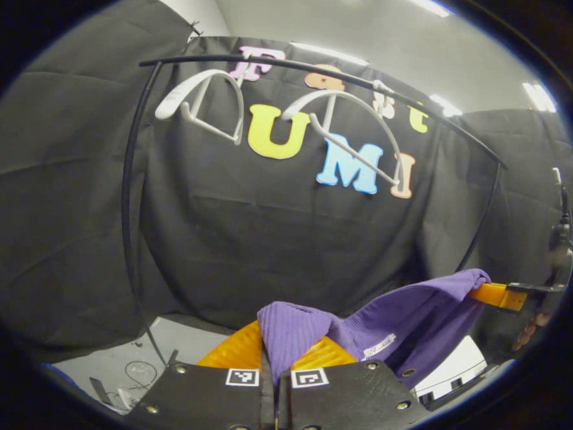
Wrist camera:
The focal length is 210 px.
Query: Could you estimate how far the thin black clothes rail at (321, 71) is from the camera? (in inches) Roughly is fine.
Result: That's 11in.
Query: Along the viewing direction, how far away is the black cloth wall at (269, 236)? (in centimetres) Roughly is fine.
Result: About 105cm.
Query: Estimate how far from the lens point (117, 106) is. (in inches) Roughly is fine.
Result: Point (117, 106) sits about 22in away.
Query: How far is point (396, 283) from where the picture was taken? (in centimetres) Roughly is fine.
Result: The depth is 120cm.
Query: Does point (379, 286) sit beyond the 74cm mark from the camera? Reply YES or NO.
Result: YES
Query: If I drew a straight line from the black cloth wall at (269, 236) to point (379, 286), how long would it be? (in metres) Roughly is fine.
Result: Looks like 0.84m.
